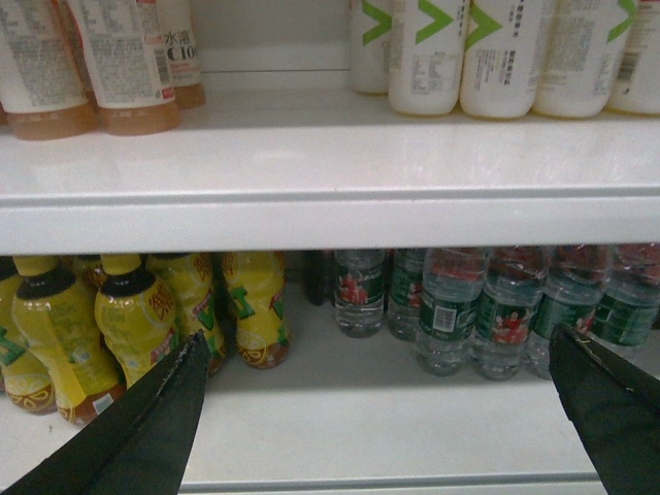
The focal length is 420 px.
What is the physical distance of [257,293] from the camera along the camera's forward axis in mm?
446

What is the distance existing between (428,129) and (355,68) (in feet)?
0.570

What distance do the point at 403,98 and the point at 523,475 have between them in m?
0.378

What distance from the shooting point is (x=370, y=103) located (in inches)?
17.49

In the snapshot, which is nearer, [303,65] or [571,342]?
[571,342]

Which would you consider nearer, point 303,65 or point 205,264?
point 205,264

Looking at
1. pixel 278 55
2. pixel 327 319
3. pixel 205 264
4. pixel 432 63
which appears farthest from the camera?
pixel 327 319

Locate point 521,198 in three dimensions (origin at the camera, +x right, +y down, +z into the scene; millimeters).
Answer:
(107, -37, 242)

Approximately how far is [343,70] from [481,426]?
449 mm

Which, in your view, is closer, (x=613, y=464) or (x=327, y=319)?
(x=613, y=464)

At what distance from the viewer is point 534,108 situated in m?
0.381

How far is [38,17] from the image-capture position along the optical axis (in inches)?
11.94

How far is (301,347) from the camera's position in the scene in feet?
1.806

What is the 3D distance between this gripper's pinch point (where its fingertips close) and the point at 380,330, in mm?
486

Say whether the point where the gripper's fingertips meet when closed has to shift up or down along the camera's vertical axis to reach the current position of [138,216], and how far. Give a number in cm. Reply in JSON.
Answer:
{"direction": "up", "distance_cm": 4.9}

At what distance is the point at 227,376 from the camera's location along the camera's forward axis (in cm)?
50.5

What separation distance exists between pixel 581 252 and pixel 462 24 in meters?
0.247

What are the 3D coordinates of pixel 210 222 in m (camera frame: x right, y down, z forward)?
(-0.075, -0.023, 0.244)

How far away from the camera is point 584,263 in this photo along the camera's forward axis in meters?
0.416

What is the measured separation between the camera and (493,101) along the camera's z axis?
356mm

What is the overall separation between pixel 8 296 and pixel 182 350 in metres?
0.394

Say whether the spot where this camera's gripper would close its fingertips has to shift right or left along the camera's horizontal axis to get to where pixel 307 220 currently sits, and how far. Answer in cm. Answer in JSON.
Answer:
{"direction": "left", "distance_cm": 2.7}

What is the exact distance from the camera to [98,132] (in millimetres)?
356

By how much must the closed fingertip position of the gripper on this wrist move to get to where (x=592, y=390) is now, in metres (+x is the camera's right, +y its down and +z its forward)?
(0.044, 0.005, -0.014)

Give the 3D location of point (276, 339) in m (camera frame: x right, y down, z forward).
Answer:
(-0.074, 0.094, 0.493)

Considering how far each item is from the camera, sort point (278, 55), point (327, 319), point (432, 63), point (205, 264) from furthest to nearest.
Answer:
point (327, 319) → point (278, 55) → point (205, 264) → point (432, 63)

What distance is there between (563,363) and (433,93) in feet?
1.050
